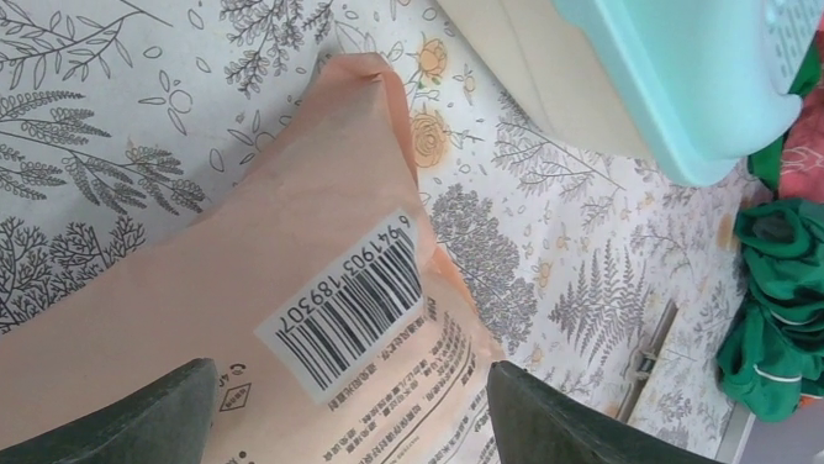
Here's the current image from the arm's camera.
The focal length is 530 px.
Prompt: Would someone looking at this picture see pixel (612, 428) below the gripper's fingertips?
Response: Yes.

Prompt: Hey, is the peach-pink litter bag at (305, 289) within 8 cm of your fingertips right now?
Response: Yes.

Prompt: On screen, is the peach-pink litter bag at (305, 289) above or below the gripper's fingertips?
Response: Above.

